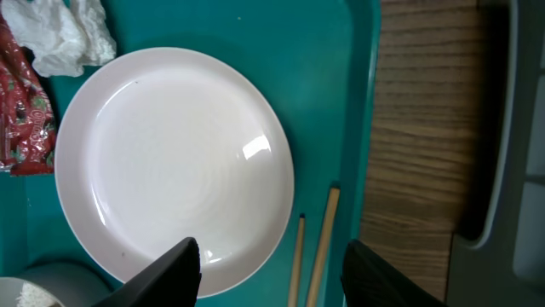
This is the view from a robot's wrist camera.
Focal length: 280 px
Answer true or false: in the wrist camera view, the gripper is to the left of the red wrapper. False.
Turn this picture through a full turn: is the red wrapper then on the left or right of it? Left.
